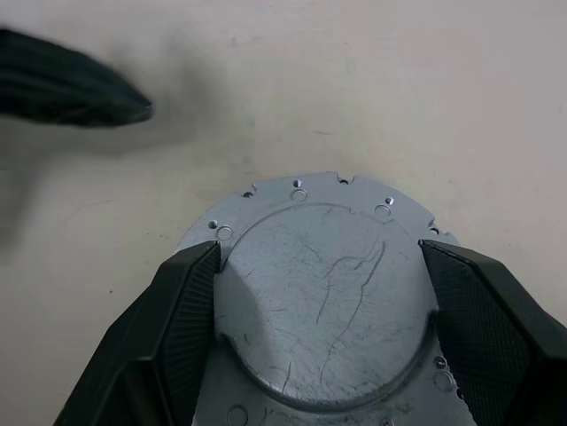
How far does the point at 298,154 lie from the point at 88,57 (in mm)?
101

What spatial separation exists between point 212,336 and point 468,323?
0.06m

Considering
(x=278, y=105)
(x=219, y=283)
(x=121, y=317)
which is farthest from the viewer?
(x=278, y=105)

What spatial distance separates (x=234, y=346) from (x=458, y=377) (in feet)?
0.17

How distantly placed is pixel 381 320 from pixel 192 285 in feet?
0.15

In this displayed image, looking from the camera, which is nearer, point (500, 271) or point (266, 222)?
point (500, 271)

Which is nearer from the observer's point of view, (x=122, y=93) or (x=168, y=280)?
(x=168, y=280)

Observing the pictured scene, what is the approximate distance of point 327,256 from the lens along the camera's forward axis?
0.10 m

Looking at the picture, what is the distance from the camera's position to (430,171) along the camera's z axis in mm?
161

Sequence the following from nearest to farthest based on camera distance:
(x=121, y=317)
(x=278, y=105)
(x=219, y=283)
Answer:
(x=121, y=317) → (x=219, y=283) → (x=278, y=105)

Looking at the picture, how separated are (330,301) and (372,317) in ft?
0.04

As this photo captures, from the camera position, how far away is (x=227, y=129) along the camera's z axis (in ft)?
0.58

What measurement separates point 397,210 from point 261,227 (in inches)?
1.63

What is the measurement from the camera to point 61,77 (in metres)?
0.14

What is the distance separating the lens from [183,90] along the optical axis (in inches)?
7.50

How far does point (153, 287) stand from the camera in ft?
0.23

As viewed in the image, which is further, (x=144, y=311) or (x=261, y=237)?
(x=261, y=237)

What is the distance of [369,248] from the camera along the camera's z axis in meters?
0.10

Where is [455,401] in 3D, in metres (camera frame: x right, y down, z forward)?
(0.040, 0.042, 0.078)

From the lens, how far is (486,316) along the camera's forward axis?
0.07m

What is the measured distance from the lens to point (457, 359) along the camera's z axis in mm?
77

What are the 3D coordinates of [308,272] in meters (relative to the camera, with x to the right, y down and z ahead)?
(0.008, 0.015, 0.092)

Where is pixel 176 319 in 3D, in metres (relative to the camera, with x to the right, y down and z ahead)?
(-0.019, 0.020, 0.065)
